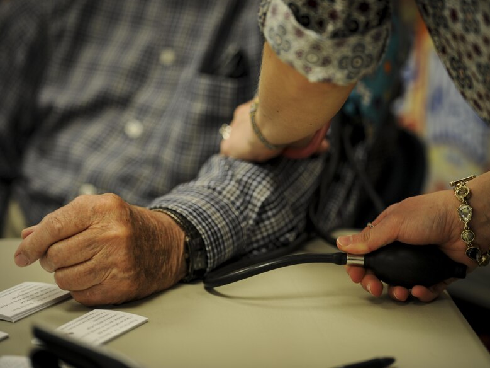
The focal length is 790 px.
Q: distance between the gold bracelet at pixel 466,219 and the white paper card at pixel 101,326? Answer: 274 millimetres.
